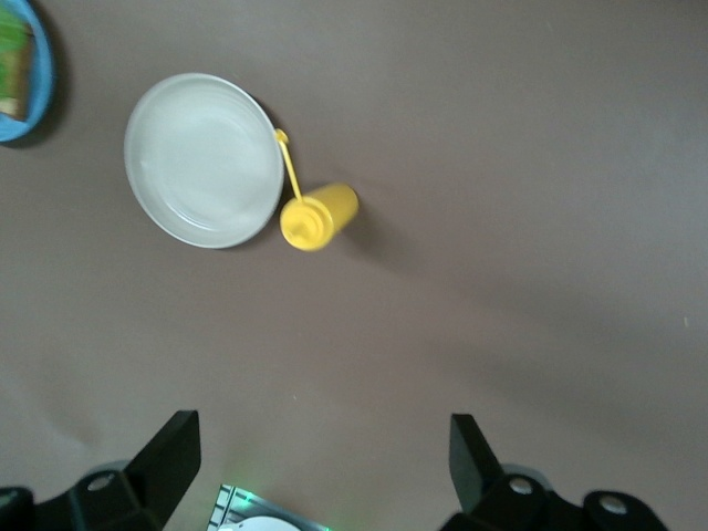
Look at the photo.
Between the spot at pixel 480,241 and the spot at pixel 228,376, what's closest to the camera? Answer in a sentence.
Of the spot at pixel 480,241 and the spot at pixel 228,376, the shallower in depth is the spot at pixel 480,241.
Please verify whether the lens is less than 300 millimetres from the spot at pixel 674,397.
No
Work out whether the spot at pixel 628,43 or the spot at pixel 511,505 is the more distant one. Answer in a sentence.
Between the spot at pixel 628,43 and the spot at pixel 511,505, the object deeper in the scene is the spot at pixel 628,43.
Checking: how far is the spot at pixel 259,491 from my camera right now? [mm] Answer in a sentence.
The spot at pixel 259,491 lies at roughly 651 millimetres from the camera.
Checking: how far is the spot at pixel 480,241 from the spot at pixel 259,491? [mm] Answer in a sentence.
A straight line from the spot at pixel 480,241 to the spot at pixel 259,491 would be 500 millimetres long.
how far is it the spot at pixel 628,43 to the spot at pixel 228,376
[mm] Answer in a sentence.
The estimated distance from the spot at pixel 228,376 to the spot at pixel 628,43 is 610 millimetres.
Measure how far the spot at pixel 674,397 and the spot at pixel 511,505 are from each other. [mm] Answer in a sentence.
The spot at pixel 511,505 lies at a distance from the spot at pixel 674,397 of about 534 millimetres.
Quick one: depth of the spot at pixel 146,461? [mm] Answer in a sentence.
The estimated depth of the spot at pixel 146,461 from the camera is 116 millimetres.
